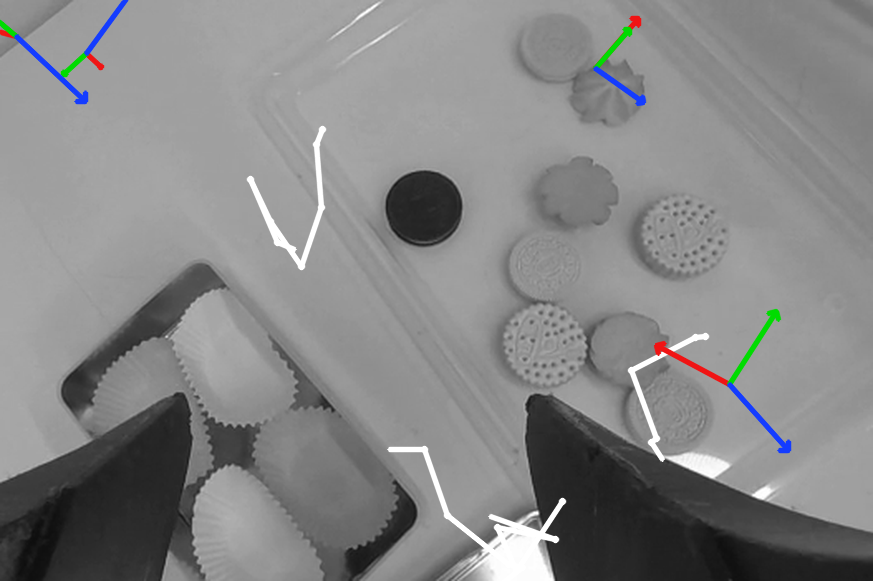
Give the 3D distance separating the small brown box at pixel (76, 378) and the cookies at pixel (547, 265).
27.8 cm
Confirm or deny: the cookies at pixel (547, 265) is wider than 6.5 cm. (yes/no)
no
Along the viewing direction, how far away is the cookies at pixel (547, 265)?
37.5 cm
